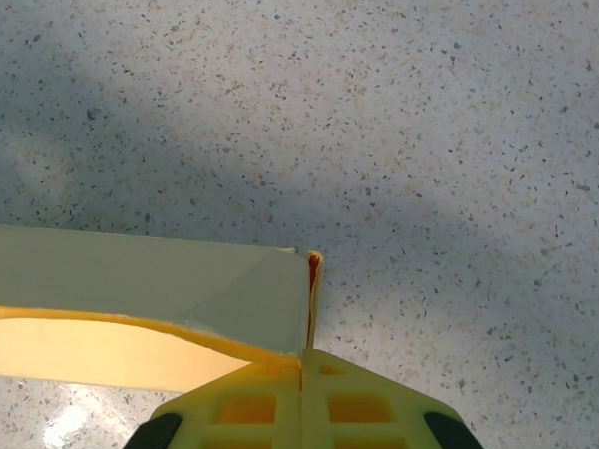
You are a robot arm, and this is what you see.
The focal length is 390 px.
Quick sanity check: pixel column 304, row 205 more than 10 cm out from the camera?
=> Yes
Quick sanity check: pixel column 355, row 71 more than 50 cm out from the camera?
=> No
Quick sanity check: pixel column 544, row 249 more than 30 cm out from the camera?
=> No
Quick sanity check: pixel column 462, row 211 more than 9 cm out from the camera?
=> Yes
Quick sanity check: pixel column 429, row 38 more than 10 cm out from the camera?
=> Yes
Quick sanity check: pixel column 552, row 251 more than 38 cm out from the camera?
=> No
